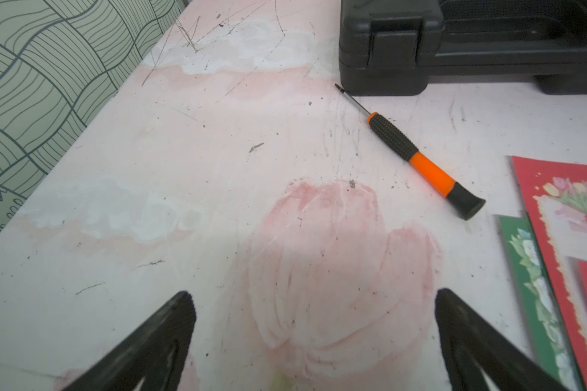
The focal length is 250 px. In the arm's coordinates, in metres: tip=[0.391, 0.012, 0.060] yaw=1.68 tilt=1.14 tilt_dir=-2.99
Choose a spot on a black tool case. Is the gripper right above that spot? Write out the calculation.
Black tool case: pixel (565, 16)
Spot straight below the gripper: (322, 323)
Error right in the picture ≈ 0.178 m
Error up in the picture ≈ 0.163 m
Picture right, in the arm's axes = (cos(yaw), sin(yaw)) = (cos(1.68), sin(1.68)) = (-0.109, 0.994)
Picture up, in the arm's axes = (-sin(yaw), cos(yaw)) = (-0.994, -0.109)
Move = error right * picture right + error up * picture up = 0.178 * (-0.109, 0.994) + 0.163 * (-0.994, -0.109) = (-0.181, 0.159) m
New position = tip + move = (0.391, 0.012) + (-0.181, 0.159) = (0.210, 0.171) m
Length of the move = sqrt((-0.181)^2 + 0.159^2) = 0.241 m
Lined up (within 0.02 m)? 0.241 >= 0.02, so no
